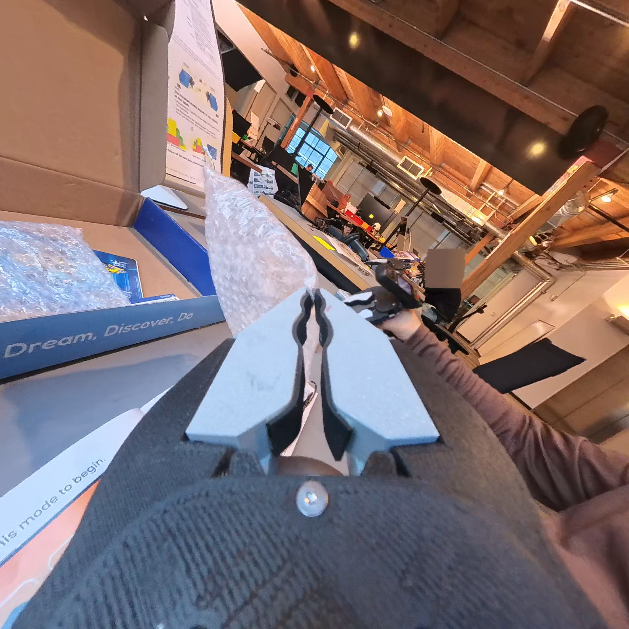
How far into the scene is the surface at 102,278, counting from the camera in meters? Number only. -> 0.27
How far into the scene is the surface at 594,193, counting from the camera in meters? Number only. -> 4.25
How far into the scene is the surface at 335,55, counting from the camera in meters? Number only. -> 3.99
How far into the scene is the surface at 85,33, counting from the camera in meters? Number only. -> 0.30
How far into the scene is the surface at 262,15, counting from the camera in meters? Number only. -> 4.34
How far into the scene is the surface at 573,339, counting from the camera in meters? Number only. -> 4.86
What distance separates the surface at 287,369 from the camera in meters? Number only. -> 0.08
